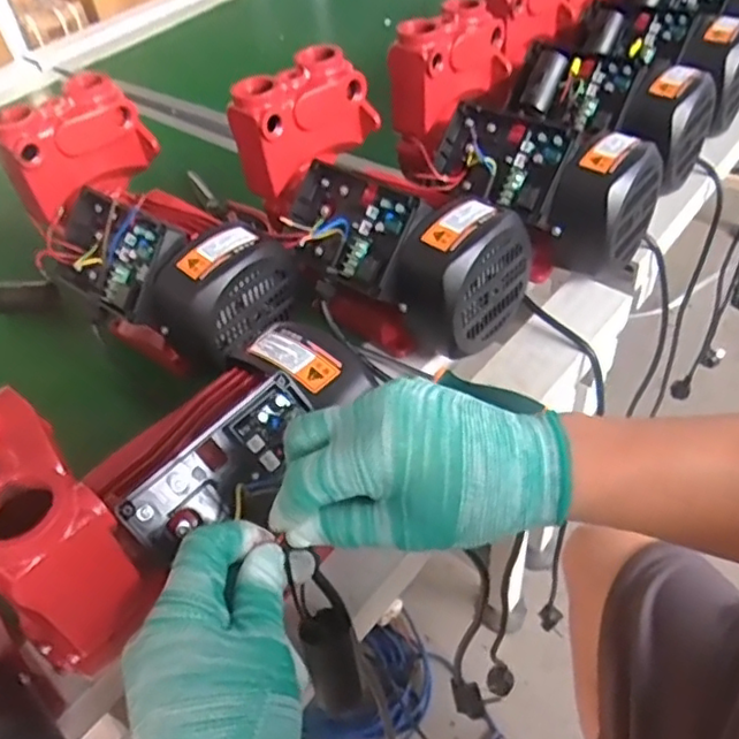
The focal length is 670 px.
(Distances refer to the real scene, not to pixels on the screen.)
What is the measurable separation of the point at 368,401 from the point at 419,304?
22.2cm

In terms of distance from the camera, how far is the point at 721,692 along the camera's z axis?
0.52m

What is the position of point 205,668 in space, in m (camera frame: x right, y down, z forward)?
(-0.068, 0.125, 0.281)

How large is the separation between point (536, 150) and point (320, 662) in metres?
0.45

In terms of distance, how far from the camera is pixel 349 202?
580 millimetres

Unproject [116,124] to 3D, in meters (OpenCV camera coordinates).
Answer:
(-0.224, -0.217, 0.597)

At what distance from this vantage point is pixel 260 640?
0.997ft

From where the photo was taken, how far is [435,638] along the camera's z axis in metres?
1.15

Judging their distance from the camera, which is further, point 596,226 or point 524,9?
point 524,9

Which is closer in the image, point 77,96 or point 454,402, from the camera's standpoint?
point 454,402

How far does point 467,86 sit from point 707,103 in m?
0.24

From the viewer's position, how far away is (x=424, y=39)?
597 millimetres

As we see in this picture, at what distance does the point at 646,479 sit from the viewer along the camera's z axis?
33.0 cm

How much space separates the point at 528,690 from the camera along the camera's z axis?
1.09 metres

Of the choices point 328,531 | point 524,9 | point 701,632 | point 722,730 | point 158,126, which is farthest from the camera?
point 158,126

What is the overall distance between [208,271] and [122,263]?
8.5 cm

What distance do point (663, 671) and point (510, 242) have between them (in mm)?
365

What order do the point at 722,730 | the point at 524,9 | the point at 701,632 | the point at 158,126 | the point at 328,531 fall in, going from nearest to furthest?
the point at 328,531 < the point at 722,730 < the point at 701,632 < the point at 524,9 < the point at 158,126

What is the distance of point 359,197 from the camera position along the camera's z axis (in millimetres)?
579

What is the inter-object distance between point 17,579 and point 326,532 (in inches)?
5.59

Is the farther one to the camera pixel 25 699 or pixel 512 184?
pixel 512 184

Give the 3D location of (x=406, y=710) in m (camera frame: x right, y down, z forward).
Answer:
(0.059, 0.538, 1.061)

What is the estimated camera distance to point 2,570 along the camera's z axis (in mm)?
274
